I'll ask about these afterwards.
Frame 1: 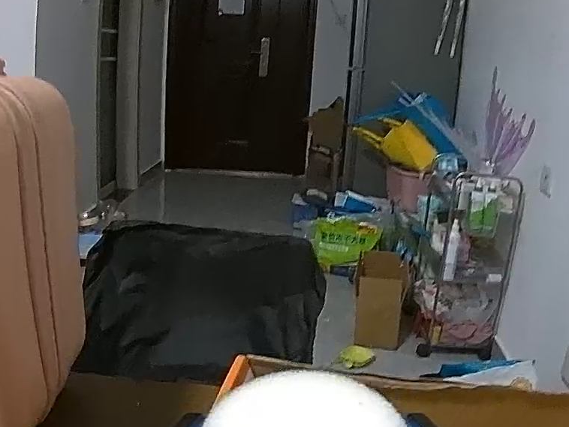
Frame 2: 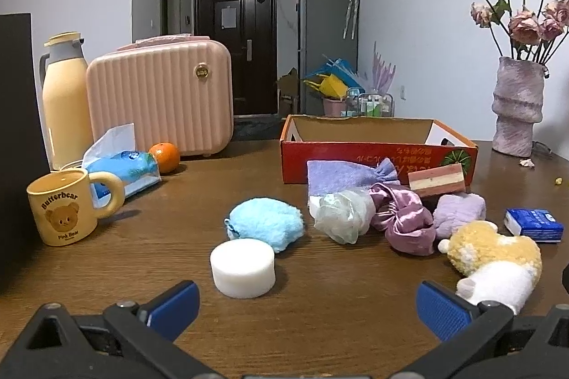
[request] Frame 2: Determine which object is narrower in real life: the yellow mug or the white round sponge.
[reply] white round sponge
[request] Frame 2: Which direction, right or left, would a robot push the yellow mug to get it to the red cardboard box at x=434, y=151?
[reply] right
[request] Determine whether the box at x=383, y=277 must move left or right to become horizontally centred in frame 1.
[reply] left
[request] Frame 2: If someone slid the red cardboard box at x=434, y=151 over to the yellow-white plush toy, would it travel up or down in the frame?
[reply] down
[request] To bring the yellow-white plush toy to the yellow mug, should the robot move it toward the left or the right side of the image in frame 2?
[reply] left
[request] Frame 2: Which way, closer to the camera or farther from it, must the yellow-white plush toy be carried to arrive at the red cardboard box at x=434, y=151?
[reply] farther
